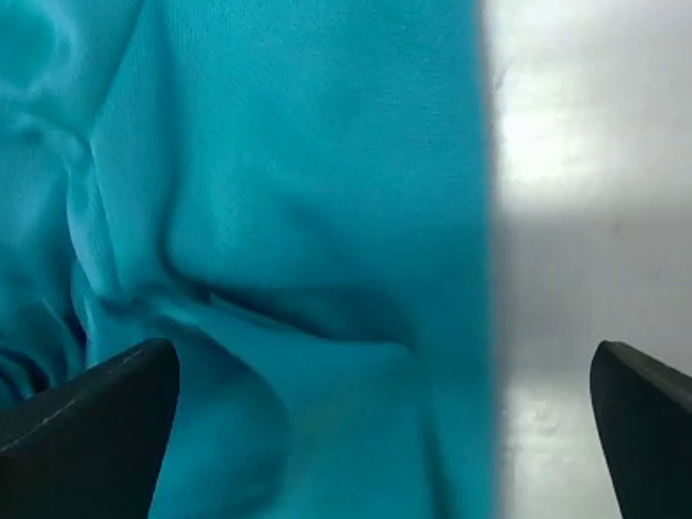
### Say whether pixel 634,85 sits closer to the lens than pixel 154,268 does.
Yes

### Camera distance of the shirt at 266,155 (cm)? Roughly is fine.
18 cm

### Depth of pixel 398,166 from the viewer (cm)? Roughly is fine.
17 cm

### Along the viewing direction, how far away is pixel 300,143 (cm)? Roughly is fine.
17 cm

